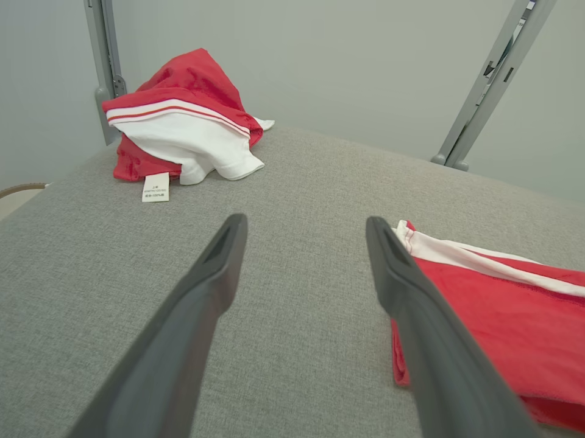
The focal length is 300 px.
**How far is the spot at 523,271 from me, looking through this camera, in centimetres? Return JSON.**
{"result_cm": 28.4}

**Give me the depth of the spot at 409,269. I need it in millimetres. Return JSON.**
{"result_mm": 81}

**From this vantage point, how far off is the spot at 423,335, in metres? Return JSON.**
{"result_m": 0.065}

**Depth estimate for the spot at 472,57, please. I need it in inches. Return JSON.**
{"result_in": 27.0}

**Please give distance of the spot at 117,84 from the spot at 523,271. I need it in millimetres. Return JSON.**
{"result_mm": 1052}

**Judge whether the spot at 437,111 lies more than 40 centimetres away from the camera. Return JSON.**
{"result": true}

